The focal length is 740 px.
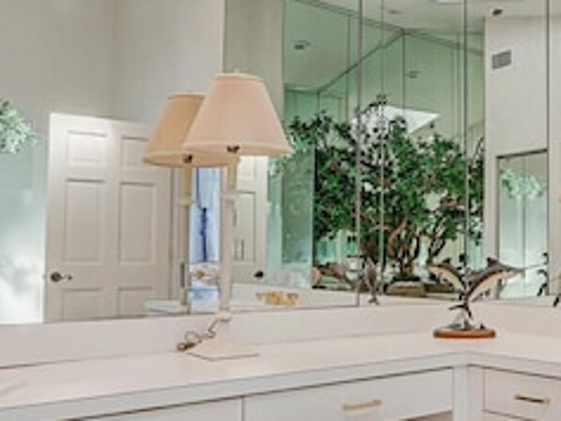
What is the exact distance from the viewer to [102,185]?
7.61ft

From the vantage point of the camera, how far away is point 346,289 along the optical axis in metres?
2.91

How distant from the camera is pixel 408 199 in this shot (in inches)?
122

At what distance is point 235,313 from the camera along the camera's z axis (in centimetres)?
253

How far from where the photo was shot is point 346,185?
9.64 ft

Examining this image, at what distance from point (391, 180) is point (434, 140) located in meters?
0.27

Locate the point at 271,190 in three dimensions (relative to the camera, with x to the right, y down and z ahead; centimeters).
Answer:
(-2, -7, 269)

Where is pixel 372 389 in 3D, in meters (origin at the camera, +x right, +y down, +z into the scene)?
(0.27, 0.51, 2.10)

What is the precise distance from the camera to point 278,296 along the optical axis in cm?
269

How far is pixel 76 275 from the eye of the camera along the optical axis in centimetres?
225

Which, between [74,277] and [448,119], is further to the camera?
[448,119]

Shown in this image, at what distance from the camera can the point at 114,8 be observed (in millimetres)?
2338

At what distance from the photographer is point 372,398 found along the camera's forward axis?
2100 mm

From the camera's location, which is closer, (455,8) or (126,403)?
(126,403)

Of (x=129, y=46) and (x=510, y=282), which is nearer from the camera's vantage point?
(x=129, y=46)

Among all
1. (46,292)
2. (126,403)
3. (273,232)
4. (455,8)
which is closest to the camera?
(126,403)

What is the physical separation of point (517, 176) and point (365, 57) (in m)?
0.80

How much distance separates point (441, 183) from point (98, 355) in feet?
5.19

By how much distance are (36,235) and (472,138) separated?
1.80 metres

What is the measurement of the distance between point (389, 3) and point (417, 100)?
424 mm

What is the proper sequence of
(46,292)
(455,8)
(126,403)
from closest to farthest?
(126,403)
(46,292)
(455,8)

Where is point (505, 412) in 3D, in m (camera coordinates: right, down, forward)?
(0.69, 0.62, 2.18)

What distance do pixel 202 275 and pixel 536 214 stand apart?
138 centimetres
